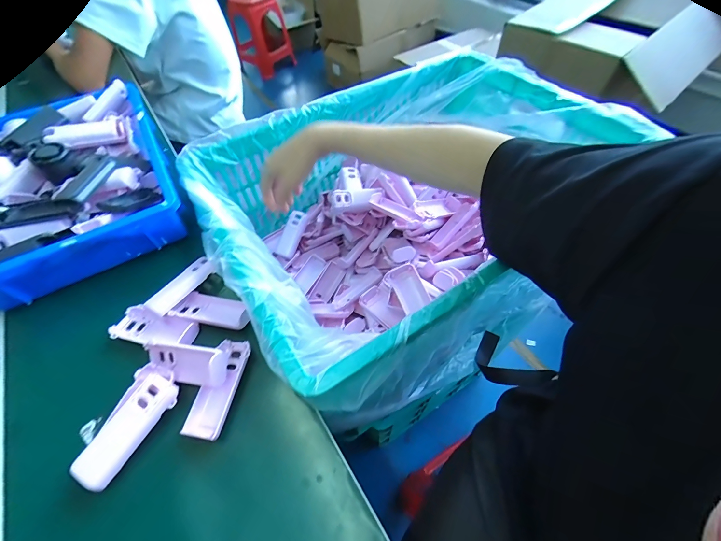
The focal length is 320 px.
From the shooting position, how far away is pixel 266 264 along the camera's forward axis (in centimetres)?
41.0

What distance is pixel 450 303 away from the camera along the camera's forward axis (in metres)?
0.34

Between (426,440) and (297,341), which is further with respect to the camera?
(426,440)

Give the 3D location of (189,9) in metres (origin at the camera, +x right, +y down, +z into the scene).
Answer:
(-0.437, -0.667, 0.809)

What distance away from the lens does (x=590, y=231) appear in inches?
8.54

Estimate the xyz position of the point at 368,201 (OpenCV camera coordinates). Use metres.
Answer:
(0.016, -0.126, 0.580)

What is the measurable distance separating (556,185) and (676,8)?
1.45m

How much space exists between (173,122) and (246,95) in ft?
4.48

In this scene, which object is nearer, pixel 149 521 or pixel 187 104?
pixel 149 521

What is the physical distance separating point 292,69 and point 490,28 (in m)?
1.39

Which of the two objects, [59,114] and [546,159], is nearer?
[546,159]

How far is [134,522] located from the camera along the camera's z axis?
617 millimetres

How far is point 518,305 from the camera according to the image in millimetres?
543

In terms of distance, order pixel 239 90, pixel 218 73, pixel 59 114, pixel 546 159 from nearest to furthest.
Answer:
1. pixel 546 159
2. pixel 59 114
3. pixel 218 73
4. pixel 239 90

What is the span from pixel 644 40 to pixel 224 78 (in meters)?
1.36

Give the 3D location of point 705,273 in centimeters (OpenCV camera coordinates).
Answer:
(22.3, 0.2, 20.4)

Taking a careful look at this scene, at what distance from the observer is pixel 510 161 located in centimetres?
32.2

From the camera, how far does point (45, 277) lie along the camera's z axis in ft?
1.39

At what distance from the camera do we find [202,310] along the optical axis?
42.1 centimetres

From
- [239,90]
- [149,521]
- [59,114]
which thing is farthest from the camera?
[239,90]

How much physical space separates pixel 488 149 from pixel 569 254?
155 mm

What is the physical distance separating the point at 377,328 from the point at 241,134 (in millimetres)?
406

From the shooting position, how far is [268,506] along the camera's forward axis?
0.78 metres
